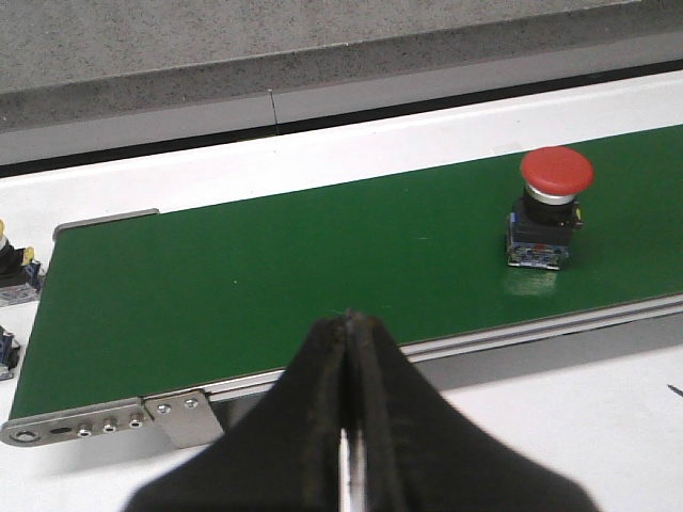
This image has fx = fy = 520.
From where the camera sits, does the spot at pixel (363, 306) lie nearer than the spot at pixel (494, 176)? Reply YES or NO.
YES
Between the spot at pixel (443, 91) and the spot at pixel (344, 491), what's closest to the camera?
The spot at pixel (344, 491)
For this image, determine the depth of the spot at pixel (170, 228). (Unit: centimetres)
~38.7 centimetres
